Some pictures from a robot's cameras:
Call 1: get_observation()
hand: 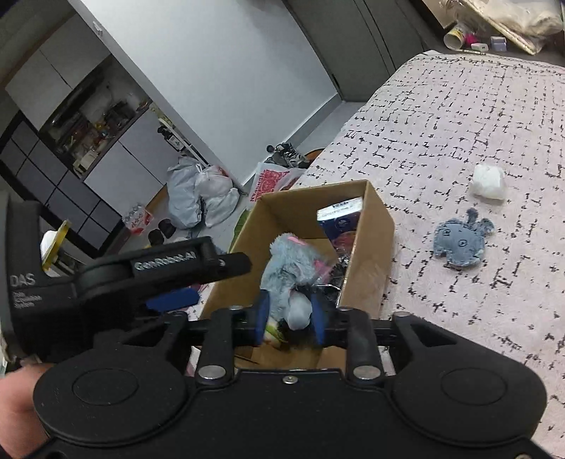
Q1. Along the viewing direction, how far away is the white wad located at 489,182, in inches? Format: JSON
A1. {"value_in": 8.8}

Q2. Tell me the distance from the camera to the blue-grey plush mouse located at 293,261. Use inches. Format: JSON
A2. {"value_in": 10.5}

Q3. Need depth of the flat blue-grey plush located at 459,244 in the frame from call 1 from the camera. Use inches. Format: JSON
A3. {"value_in": 8.8}

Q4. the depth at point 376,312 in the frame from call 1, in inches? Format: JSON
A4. {"value_in": 9.1}

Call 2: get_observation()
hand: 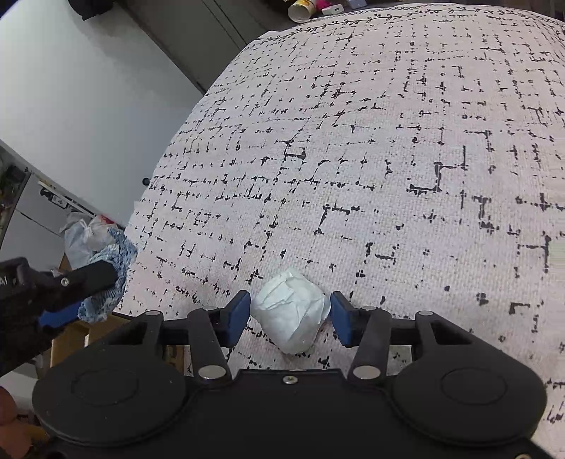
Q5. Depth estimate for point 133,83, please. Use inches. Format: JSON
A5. {"value_in": 39.9}

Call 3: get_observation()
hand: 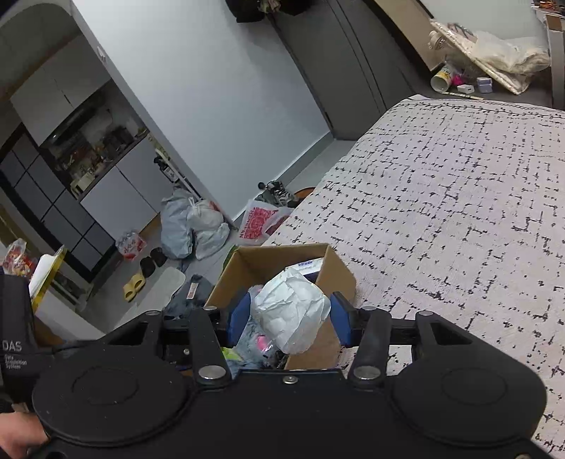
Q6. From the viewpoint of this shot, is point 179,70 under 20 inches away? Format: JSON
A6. {"value": false}

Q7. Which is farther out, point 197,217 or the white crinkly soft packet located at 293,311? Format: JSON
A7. {"value": "point 197,217"}

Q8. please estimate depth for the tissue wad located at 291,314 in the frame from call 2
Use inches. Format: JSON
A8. {"value_in": 5.1}

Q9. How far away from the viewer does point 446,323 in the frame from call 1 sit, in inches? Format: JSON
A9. {"value_in": 8.1}

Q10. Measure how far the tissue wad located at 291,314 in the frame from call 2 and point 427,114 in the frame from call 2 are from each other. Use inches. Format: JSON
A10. {"value_in": 7.4}

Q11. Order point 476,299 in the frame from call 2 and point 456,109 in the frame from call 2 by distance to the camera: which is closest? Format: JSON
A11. {"value": "point 476,299 in the frame from call 2"}

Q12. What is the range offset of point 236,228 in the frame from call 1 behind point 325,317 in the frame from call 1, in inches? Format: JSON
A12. {"value_in": 47.4}

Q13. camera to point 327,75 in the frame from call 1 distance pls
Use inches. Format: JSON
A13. {"value_in": 57.5}

